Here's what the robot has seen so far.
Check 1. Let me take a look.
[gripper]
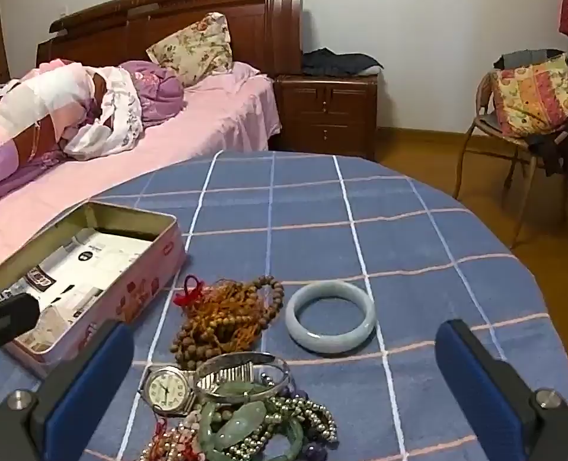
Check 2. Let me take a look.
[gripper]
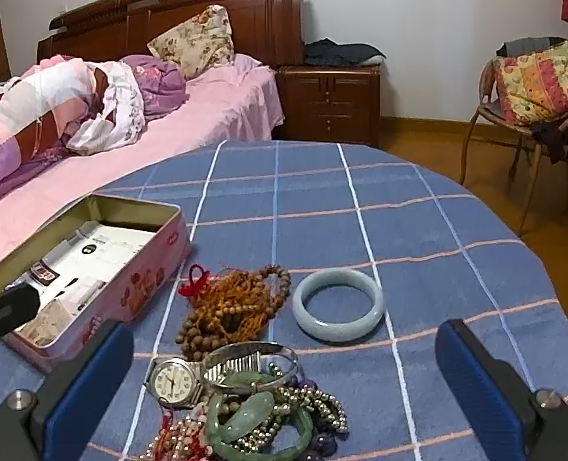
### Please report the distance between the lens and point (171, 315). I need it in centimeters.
29.4 centimetres

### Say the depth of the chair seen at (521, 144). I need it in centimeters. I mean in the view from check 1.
109.7 centimetres

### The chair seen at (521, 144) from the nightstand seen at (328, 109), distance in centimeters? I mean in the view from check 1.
98.0 centimetres

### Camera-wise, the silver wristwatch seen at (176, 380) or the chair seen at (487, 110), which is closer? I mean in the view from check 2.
The silver wristwatch

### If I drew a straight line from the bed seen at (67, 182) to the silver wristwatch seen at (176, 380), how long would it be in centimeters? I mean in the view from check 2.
87.1 centimetres

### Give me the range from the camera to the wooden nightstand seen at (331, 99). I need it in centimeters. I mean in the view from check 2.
174.6 centimetres

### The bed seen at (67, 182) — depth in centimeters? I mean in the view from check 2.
87.9 centimetres

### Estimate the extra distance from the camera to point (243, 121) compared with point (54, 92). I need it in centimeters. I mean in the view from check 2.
44.6 centimetres

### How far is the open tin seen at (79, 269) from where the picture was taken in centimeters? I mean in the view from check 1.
35.3 centimetres

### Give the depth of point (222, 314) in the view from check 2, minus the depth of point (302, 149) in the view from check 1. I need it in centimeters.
-165.8 centimetres

